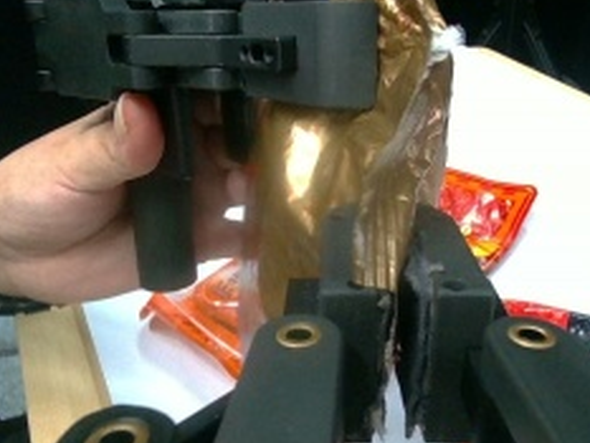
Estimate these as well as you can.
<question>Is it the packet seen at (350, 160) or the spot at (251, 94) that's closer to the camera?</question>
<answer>It looks like the packet seen at (350, 160) is nearer.</answer>
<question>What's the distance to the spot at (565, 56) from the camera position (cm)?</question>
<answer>I'd say 148.2 cm.</answer>
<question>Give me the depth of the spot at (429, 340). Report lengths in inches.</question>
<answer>Roughly 3.1 in from the viewpoint.</answer>
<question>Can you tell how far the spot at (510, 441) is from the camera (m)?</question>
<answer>I'd estimate 0.070 m.</answer>
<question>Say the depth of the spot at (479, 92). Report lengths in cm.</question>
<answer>56.9 cm or so.</answer>
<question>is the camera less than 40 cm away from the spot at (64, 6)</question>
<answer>Yep.</answer>
